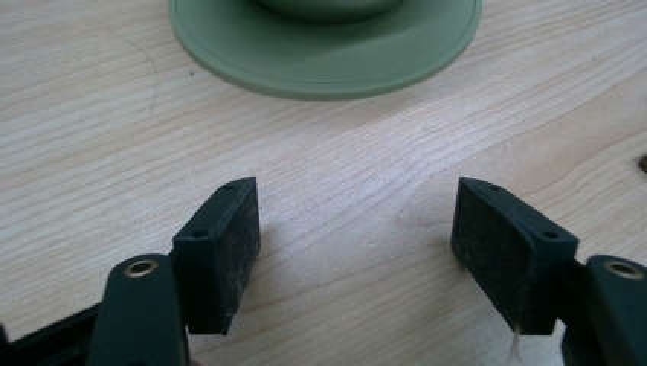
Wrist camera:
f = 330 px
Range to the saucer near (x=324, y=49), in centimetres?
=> 14.7 cm
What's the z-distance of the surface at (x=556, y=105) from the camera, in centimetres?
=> 13.7 cm
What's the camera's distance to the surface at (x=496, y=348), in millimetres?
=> 92 mm
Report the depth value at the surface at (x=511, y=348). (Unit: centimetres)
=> 9.2 cm
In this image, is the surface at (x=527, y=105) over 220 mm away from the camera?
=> no
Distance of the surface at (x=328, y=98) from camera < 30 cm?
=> yes
